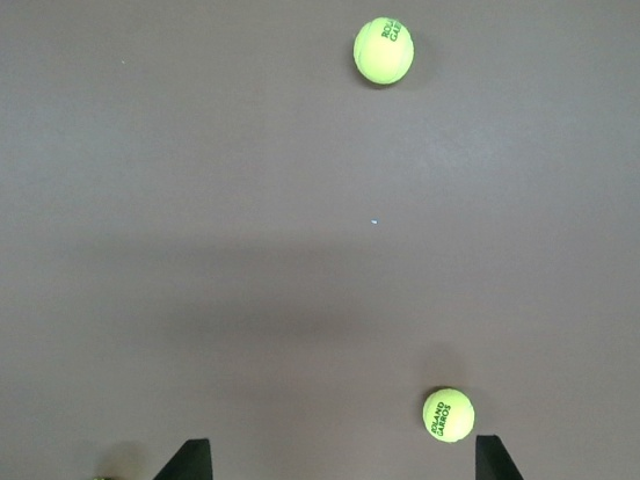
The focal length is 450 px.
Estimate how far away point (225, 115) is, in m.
0.558
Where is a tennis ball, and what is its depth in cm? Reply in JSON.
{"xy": [383, 46], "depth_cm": 48.7}
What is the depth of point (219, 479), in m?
0.661
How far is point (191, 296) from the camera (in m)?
0.605
